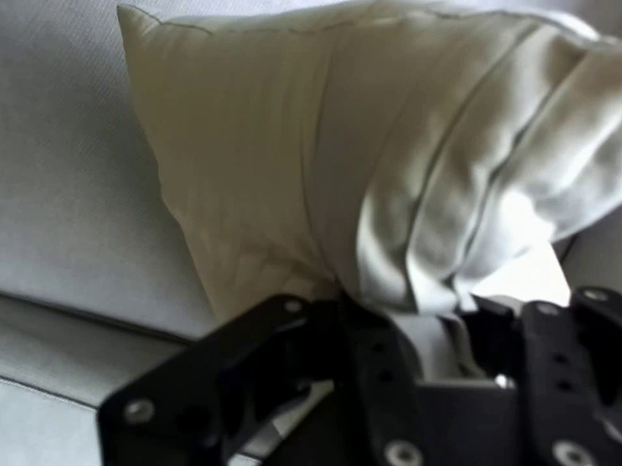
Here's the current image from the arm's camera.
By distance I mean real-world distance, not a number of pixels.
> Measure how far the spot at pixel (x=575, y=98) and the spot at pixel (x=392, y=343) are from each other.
roughly 6.2 cm
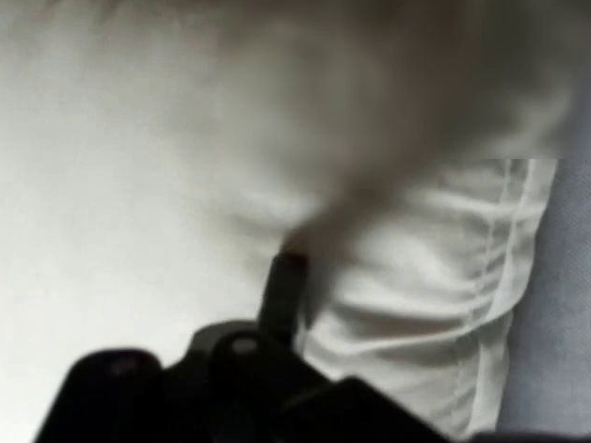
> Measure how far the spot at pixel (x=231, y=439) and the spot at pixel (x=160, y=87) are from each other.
roughly 10.5 cm
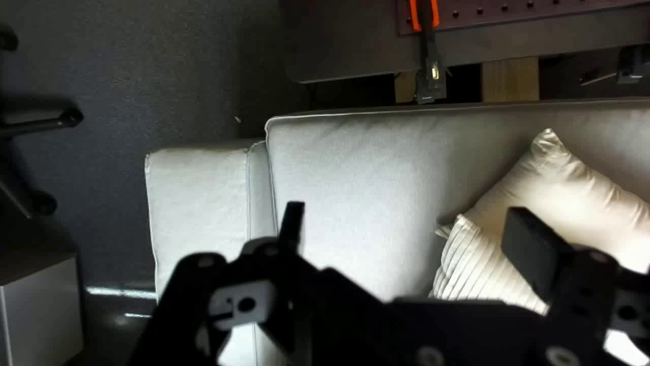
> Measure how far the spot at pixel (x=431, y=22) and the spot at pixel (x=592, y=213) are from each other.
roughly 42.4 cm
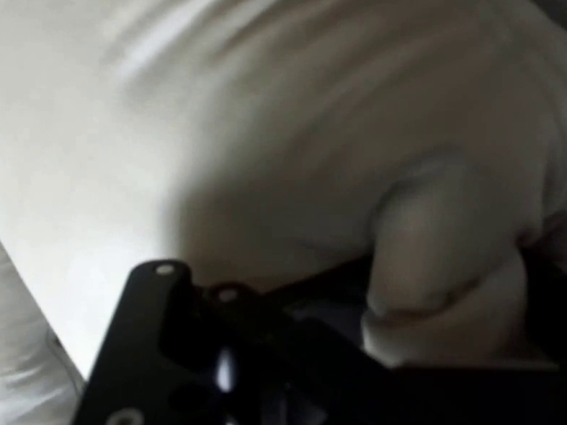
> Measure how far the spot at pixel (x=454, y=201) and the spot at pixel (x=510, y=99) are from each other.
roughly 2.6 cm
